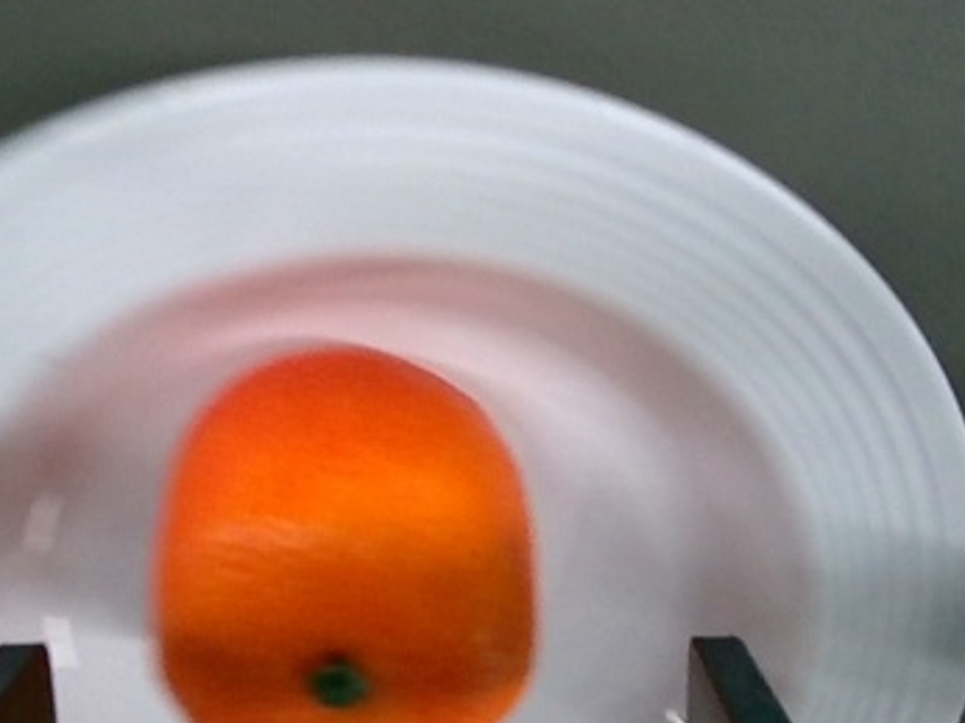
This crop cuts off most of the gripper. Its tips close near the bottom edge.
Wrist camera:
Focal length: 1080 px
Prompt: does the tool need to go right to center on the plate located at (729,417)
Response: Yep.

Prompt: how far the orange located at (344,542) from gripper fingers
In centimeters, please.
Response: About 3cm.

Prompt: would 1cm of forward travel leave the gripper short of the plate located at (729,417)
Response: Yep.

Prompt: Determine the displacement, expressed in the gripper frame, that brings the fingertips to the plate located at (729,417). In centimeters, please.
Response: Right 6cm; up 4cm; forward 3cm.

